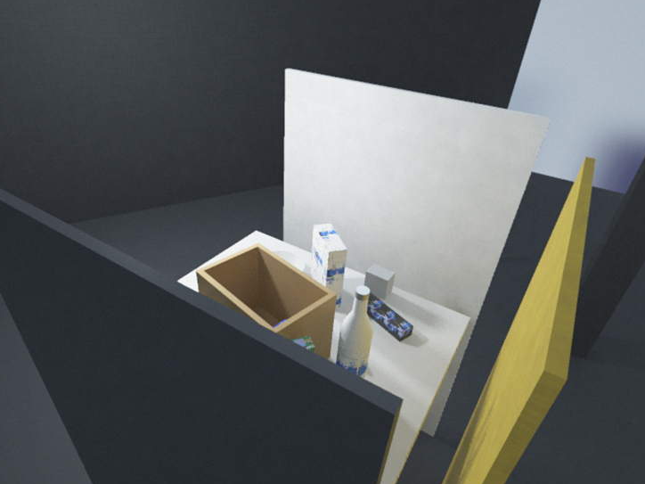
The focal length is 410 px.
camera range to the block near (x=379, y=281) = 128 cm
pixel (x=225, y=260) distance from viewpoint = 106 cm
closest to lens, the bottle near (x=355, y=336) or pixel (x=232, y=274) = the bottle near (x=355, y=336)
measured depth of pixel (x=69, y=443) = 175 cm
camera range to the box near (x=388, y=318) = 118 cm
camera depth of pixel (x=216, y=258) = 144 cm
